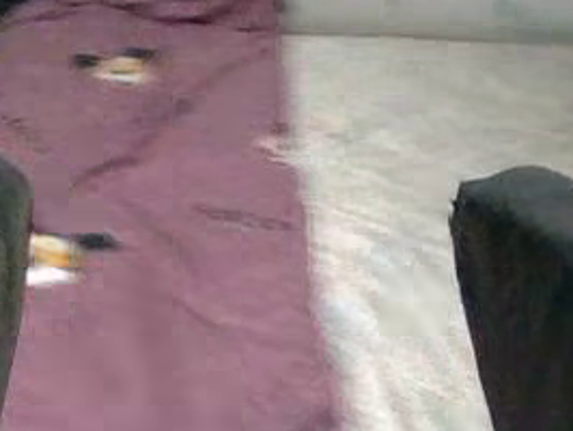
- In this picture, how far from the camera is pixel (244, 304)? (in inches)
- About 30.5 inches.
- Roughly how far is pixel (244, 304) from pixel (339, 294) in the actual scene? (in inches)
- About 4.1 inches.
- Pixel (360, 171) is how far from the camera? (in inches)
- About 41.8 inches.
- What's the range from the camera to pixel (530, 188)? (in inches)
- About 3.9 inches.
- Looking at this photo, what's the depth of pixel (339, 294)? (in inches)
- About 32.9 inches.
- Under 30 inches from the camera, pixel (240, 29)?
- Nope.
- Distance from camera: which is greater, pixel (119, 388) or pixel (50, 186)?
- Pixel (50, 186).
